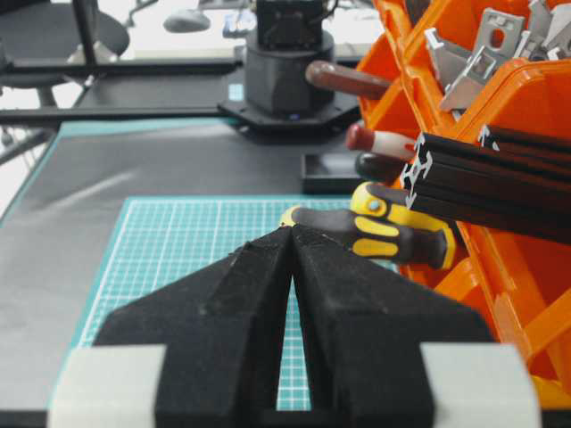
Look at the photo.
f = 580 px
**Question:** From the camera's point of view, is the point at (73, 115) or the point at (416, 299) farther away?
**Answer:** the point at (73, 115)

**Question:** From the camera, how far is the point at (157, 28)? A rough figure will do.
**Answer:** approx. 0.93 m

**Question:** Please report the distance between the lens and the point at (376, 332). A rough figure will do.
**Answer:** approx. 0.08 m

